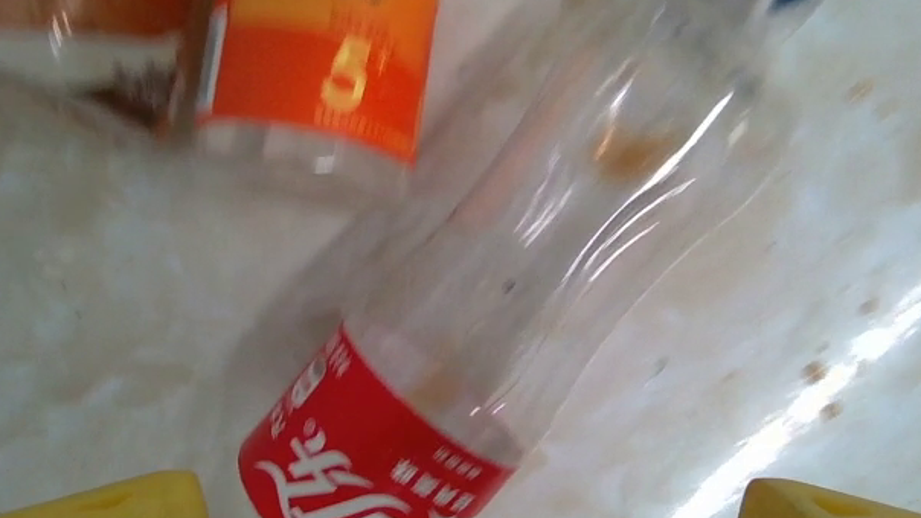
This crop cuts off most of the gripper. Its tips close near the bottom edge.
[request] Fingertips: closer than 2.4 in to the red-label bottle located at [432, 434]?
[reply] yes
